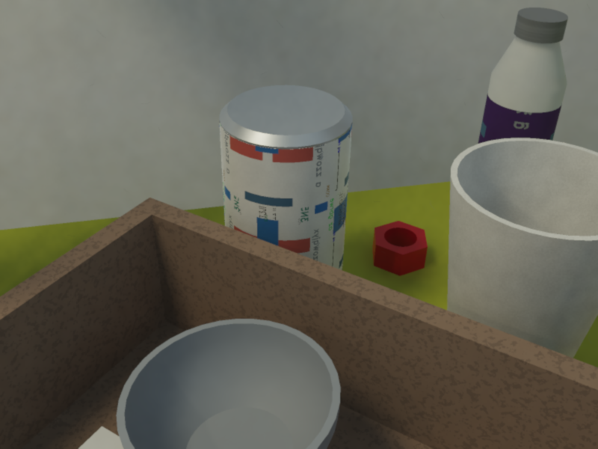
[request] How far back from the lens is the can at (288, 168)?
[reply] About 31.0 centimetres.
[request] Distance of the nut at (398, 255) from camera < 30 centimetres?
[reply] No.
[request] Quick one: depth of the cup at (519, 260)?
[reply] About 27.9 centimetres.
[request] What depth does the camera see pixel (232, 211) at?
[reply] About 34.1 centimetres.
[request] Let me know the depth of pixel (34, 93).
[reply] About 69.5 centimetres.
